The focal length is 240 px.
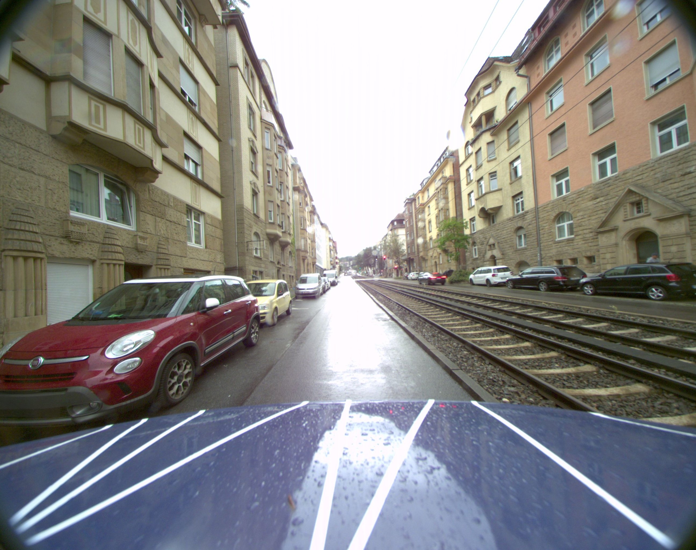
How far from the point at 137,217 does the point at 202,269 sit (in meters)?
3.75

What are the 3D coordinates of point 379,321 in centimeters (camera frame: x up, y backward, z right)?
(-156, -881, 108)

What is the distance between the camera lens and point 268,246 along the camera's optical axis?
68.6ft

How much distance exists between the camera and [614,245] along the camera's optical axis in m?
14.6

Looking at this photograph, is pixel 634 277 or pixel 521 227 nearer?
pixel 634 277

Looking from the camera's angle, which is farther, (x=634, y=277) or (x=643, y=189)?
(x=643, y=189)

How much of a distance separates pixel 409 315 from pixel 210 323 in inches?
295

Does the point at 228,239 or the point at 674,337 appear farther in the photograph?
the point at 228,239

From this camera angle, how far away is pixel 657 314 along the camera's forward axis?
7656 millimetres

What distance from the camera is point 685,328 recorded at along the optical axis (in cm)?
551

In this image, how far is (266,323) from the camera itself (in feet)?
24.6

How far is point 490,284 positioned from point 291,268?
816 inches

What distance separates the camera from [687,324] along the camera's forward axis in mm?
6219

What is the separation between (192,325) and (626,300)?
15.7 metres

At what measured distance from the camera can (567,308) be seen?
8.54 metres

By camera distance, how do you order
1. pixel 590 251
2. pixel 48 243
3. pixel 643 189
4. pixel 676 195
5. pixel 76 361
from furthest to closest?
1. pixel 590 251
2. pixel 643 189
3. pixel 676 195
4. pixel 48 243
5. pixel 76 361

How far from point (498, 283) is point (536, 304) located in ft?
33.2

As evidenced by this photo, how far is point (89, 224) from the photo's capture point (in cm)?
667

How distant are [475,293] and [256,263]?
15430 mm

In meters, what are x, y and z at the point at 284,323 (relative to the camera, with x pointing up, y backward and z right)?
(-1.72, -9.27, -2.47)

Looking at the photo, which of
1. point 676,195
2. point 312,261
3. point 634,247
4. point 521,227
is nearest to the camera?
point 676,195

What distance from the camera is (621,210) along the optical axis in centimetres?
1426

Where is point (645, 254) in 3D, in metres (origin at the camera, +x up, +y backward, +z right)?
(1.34, -13.94, 16.92)
